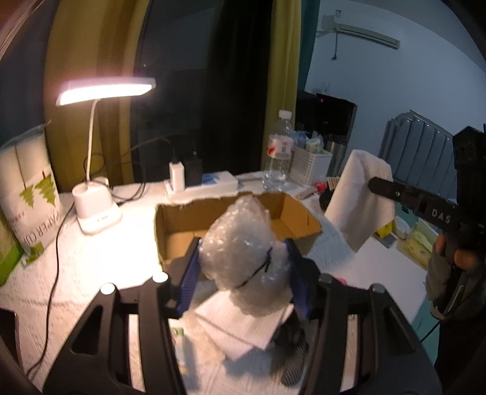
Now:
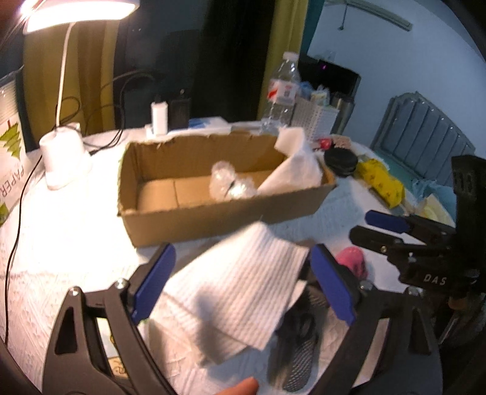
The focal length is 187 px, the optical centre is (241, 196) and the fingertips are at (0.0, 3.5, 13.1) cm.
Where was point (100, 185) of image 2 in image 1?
[132, 235]
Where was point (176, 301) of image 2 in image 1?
[206, 319]
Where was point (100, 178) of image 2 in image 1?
[131, 229]
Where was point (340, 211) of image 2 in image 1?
[331, 249]
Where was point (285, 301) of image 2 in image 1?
[279, 317]
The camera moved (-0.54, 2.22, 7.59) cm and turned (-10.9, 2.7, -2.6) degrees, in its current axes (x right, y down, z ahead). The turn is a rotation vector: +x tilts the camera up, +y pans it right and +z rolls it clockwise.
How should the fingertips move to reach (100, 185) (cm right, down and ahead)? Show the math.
Match in image 1: (132, 235)
Lens distortion: too large to triangulate
Depth by eye ~ 22.8 cm
Right of the camera ~ -21.7 cm
Down from the camera ~ -1.7 cm
Offset = (right, down, depth) - fingertips = (-21.7, -1.7, 22.8) - (0.0, 3.5, 13.1) = (-21.7, -5.2, 9.7) cm
Between the fingers? no
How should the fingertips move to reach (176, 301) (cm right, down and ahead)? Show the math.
Match in image 1: (206, 319)
Lens distortion: too large to triangulate
Depth by eye ~ 11.8 cm
Right of the camera ~ -4.8 cm
Down from the camera ~ 7.9 cm
Offset = (right, down, depth) - fingertips = (-4.8, 7.9, 11.8) - (0.0, 3.5, 13.1) = (-4.8, 4.4, -1.3) cm
Between the fingers? no
